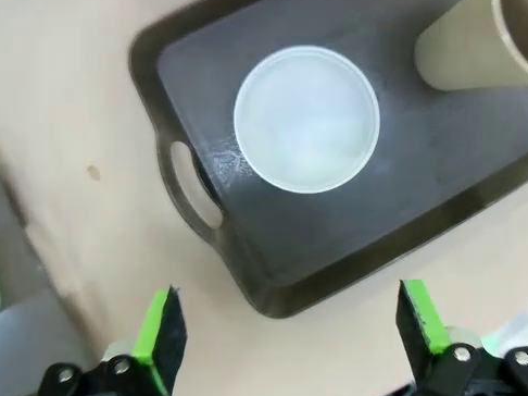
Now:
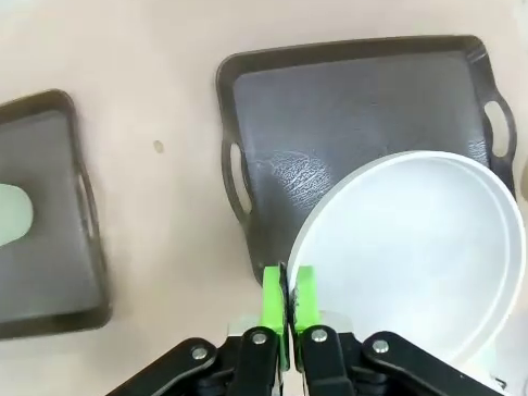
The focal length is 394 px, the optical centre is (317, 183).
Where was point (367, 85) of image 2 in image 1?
[334, 13]
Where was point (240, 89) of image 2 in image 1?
[168, 71]
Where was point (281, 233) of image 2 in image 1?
[269, 237]
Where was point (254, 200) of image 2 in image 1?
[224, 207]
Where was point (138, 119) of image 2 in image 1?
[63, 147]
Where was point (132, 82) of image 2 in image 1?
[44, 106]
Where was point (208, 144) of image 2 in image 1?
[147, 152]
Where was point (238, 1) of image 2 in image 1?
out of view
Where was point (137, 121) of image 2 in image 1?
[62, 150]
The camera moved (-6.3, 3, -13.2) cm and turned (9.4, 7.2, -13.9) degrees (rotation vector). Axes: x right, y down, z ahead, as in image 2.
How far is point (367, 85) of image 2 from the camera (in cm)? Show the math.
Match in image 1: (334, 13)
Lens distortion: too large to triangulate
Depth by eye ≈ 50.2 cm
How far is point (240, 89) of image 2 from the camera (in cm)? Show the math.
Match in image 1: (168, 71)
Lens distortion: too large to triangulate
Depth by eye ≈ 46.3 cm
